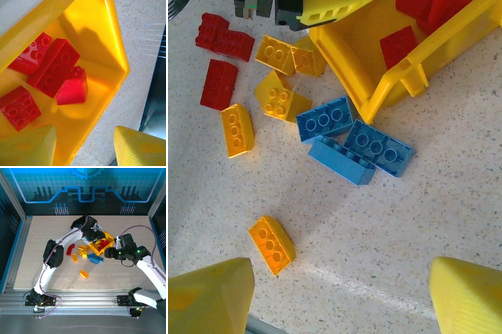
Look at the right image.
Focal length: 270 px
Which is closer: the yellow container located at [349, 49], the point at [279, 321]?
yellow container located at [349, 49]

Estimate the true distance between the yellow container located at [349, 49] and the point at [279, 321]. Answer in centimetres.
32.4

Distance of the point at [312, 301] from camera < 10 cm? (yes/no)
no

